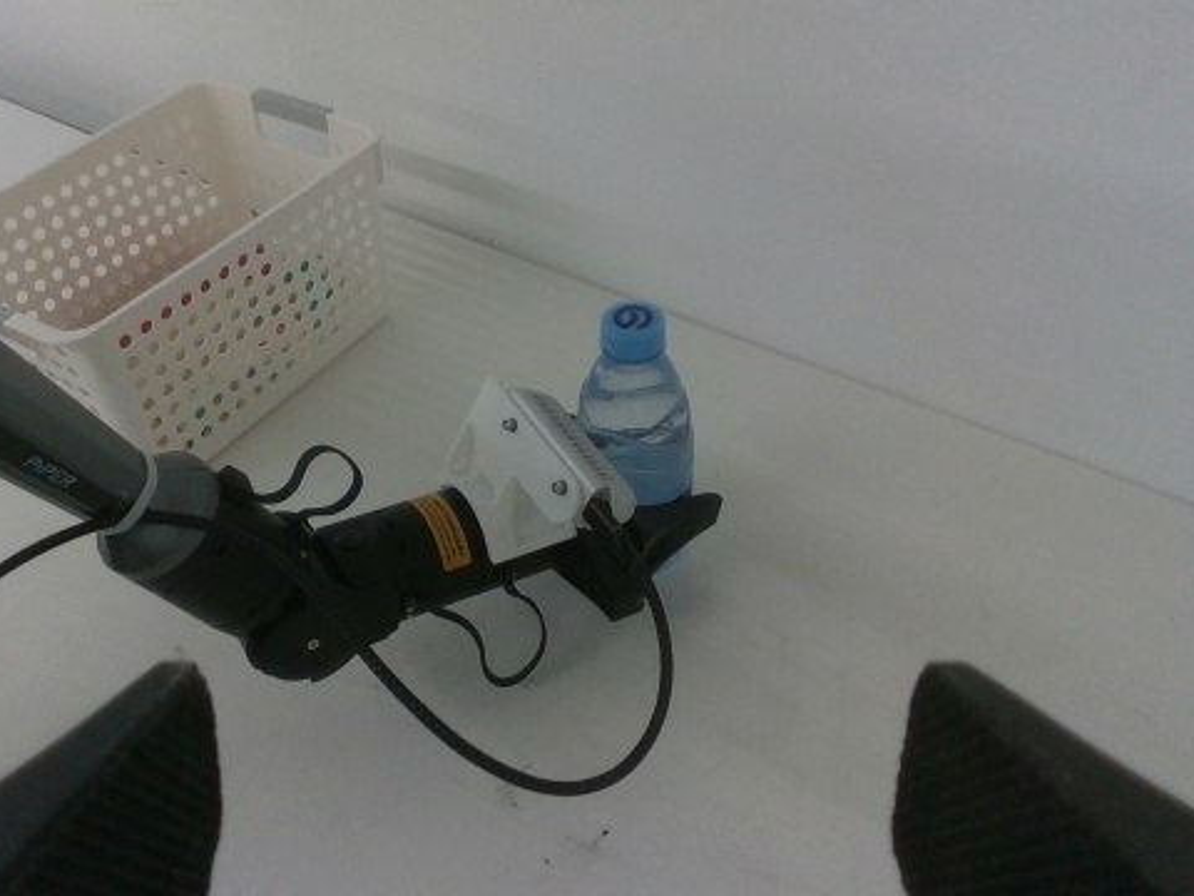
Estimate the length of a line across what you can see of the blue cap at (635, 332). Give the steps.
Actual size ≈ 3.0 cm
Edge pixels: (600, 332), (665, 332)
Size in the image = 665 - 600 = 65 px
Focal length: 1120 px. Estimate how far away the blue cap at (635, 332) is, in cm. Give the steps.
Distance = focal length · actual size / size in the image = 1120 · 3.0 / 65 = 51.7 cm
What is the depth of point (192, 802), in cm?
10.9
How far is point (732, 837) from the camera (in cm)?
52.0
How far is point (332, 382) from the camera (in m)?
0.773
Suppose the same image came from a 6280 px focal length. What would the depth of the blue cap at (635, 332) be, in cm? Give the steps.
Distance = focal length · actual size / size in the image = 6280 · 3.0 / 65 = 289.8 cm
